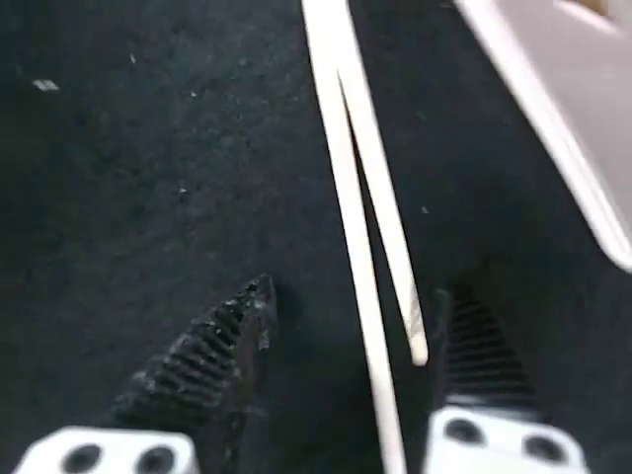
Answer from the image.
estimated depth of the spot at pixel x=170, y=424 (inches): 3
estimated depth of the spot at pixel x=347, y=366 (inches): 5
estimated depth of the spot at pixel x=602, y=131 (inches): 5
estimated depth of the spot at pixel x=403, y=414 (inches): 5
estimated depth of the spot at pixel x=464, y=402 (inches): 3
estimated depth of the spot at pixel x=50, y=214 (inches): 4
